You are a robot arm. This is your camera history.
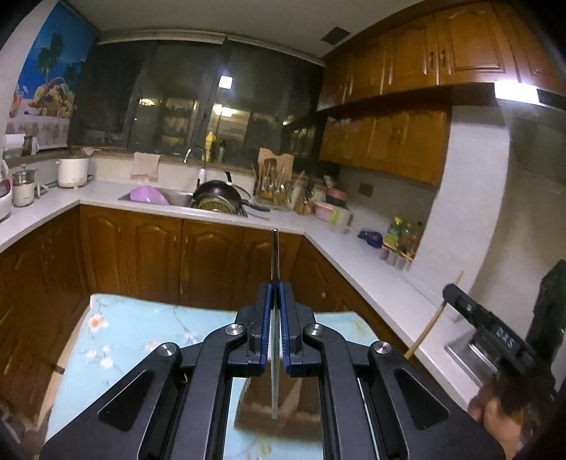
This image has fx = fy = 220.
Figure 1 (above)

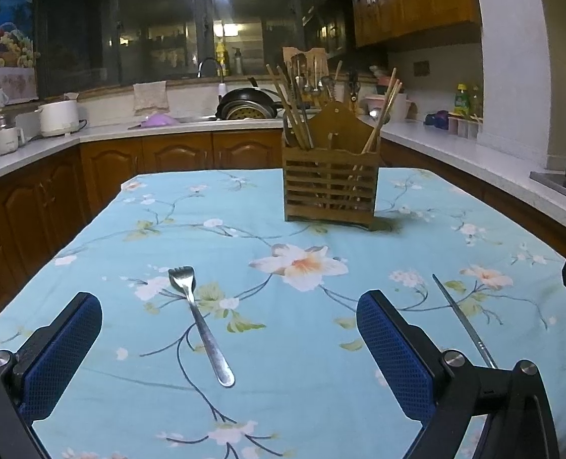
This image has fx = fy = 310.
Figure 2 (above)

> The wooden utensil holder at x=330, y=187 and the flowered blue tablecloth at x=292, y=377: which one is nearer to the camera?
The flowered blue tablecloth.
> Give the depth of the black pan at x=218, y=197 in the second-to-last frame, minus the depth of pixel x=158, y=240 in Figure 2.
0.82 metres.
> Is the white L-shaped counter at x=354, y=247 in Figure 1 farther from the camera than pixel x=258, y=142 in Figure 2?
No.
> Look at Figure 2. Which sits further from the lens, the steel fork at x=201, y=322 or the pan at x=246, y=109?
The pan.
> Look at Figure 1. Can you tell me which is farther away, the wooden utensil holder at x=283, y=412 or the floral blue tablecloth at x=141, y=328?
The floral blue tablecloth.
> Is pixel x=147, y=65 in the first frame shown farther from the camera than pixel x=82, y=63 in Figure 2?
No.
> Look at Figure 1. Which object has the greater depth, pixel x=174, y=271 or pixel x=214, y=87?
Pixel x=214, y=87.
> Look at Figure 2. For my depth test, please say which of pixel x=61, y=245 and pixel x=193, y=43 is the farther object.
Pixel x=193, y=43.
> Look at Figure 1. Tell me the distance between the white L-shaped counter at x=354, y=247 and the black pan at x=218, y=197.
0.84 metres.
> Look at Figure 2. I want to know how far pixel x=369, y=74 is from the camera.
1.96 metres.
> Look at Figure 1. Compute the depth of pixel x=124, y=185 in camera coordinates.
1.36 metres.
